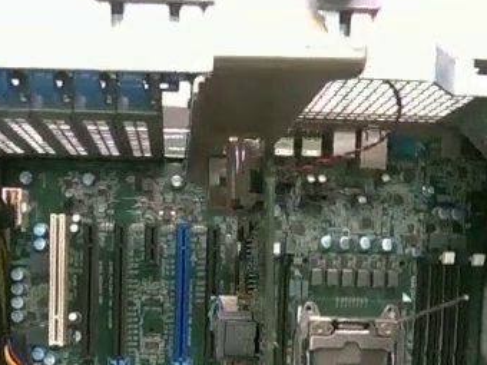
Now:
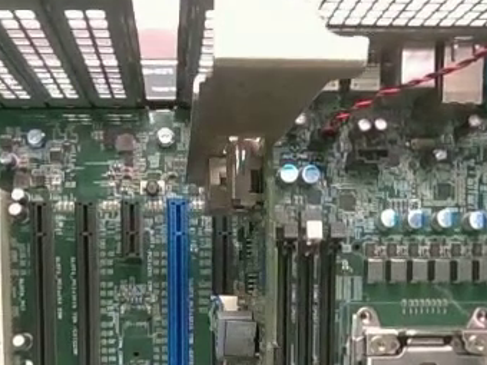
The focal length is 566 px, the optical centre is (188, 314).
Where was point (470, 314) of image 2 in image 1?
[383, 308]
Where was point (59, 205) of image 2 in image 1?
[102, 225]
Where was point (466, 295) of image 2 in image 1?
[380, 296]
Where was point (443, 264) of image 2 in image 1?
[364, 273]
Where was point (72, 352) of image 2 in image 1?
[108, 326]
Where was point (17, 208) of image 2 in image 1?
[75, 227]
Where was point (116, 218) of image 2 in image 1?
[141, 235]
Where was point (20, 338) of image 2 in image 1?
[74, 315]
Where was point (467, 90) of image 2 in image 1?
[376, 160]
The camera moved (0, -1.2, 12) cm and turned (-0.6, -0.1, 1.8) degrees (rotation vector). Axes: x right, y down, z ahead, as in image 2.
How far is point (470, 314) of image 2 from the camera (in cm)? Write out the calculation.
Same point in image 1: (383, 308)
Lens distortion: small
Without the rotation = (383, 308) rotated by (0.6, 0.1, -1.8) degrees = (384, 296)
Parallax in x = 384 - 470 = -86 px
Pixels from centre = 384 - 188 = 196 px
Depth = (focal length * move right - pixels from centre * move ahead) / parallax = (566 * 0 - 196 * 12) / (-86) = (0 - 2352) / (-86) = -2352 / (-86) = 27.3 cm
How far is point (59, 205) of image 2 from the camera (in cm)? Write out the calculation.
Same point in image 1: (102, 225)
Lens distortion: small
Without the rotation = (102, 225) rotated by (0.6, 0.1, -1.8) degrees = (100, 222)
Parallax in x = 100 - 59 = 41 px
Pixels from centre = 100 - 188 = -88 px
Depth = (focal length * move right - pixels from centre * move ahead) / parallax = (566 * 0 - (-88) * 12) / 41 = (0 - (-1056)) / 41 = 1056 / 41 = 25.8 cm
